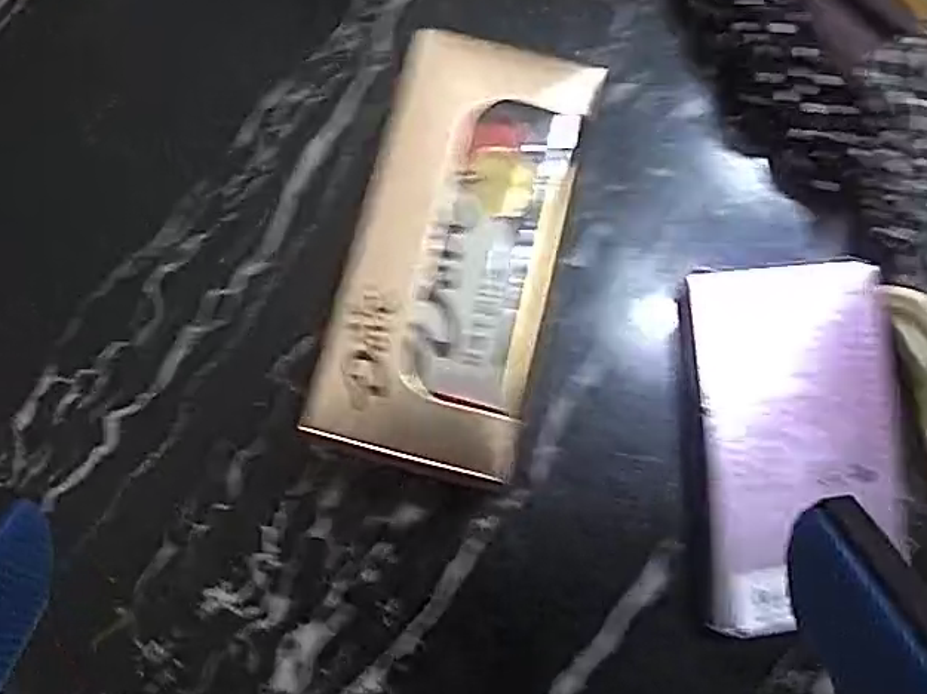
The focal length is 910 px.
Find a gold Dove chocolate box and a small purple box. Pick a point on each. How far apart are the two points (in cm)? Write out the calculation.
Gold Dove chocolate box: pixel (467, 203), depth ~ 20.1 cm
Small purple box: pixel (788, 344), depth ~ 21.1 cm
Difference across the image ~ 8.8 cm
Depth difference = 21.1 - 20.1 = 1.0 cm
Straight-line distance = sqrt(difference across the image**2 + depth difference**2) = sqrt(8.8**2 + 1.0**2) = 8.9 cm
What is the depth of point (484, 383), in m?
0.191
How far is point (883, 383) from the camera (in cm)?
20.7
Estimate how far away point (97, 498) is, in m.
0.222
